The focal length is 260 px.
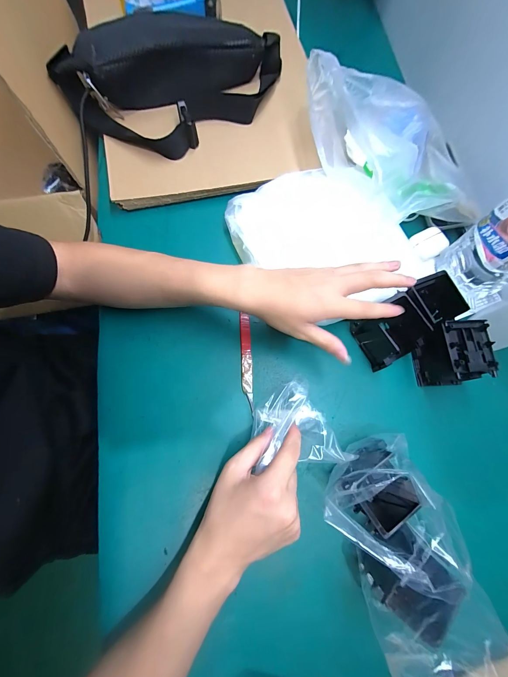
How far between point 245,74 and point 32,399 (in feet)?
1.99

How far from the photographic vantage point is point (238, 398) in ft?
1.14

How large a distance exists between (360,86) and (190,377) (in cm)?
46.5

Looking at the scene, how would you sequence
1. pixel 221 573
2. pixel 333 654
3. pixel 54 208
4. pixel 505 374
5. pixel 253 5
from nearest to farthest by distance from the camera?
pixel 221 573
pixel 333 654
pixel 505 374
pixel 54 208
pixel 253 5

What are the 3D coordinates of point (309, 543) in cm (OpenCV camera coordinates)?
(6.5, 24.2, 30.0)

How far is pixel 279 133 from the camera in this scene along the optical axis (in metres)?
0.46

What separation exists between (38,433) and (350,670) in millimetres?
439

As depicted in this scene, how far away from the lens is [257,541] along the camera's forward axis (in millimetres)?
219

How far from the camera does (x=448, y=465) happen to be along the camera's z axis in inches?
13.40

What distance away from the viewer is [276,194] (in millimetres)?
414

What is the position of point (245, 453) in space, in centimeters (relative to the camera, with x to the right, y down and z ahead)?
(-0.8, 11.9, 26.5)

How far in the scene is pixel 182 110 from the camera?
1.337 ft

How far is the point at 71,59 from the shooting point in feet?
1.18

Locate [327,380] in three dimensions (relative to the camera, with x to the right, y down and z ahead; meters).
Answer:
(0.101, 0.059, 0.355)

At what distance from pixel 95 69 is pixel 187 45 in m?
0.14

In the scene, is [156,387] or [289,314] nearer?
[289,314]

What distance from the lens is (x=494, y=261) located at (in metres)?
0.31

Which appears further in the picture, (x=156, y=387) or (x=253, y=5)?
(x=253, y=5)

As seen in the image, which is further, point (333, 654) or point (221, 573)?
point (333, 654)

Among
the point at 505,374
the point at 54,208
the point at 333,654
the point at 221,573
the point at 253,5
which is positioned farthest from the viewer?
the point at 253,5

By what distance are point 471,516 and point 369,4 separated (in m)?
1.03

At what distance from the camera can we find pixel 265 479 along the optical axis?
8.84 inches

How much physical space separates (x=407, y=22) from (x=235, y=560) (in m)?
0.97
